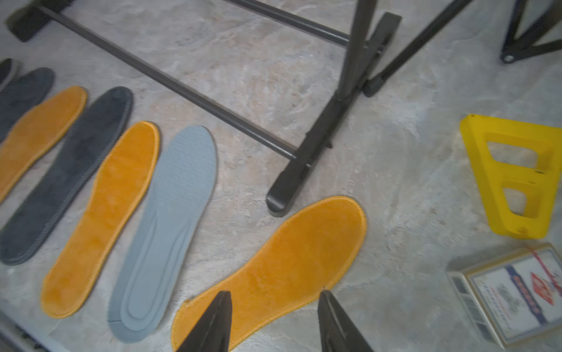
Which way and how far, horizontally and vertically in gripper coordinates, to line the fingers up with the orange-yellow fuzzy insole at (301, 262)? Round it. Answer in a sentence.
You'd move 3 cm to the right and 8 cm down.

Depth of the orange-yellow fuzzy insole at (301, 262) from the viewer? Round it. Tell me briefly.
Roughly 21 cm.

